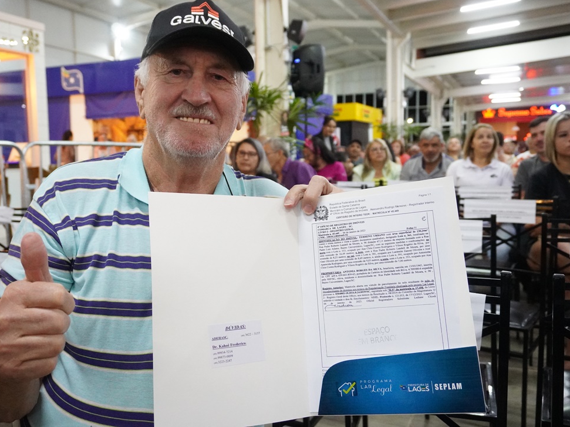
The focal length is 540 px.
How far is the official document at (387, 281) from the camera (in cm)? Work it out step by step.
Edge pixels: (320, 200), (319, 410)
Real size: about 29.0 cm
Size in pixels = sqrt((320 - 319)^2 + (410 - 200)^2) = 210 px
Depth = focal length * real size / size in pixels = 540 * 29.0 / 210 = 74.6 cm
